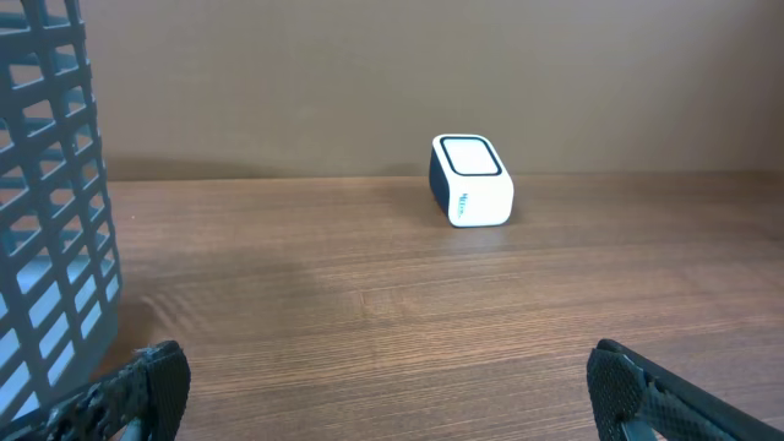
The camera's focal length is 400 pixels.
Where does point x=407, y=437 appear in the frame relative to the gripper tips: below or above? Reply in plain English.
In the frame, point x=407, y=437 is below the gripper tips.

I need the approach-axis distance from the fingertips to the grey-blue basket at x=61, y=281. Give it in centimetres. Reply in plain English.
The forward distance from the fingertips along the gripper's pointing direction to the grey-blue basket at x=61, y=281 is 11.7 centimetres.

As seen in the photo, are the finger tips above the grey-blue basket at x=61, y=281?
No.

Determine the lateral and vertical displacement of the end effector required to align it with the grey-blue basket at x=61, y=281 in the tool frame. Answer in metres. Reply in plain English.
To line the gripper up with the grey-blue basket at x=61, y=281 in its own frame, it should move 0.190 metres to the left and 0.058 metres down.

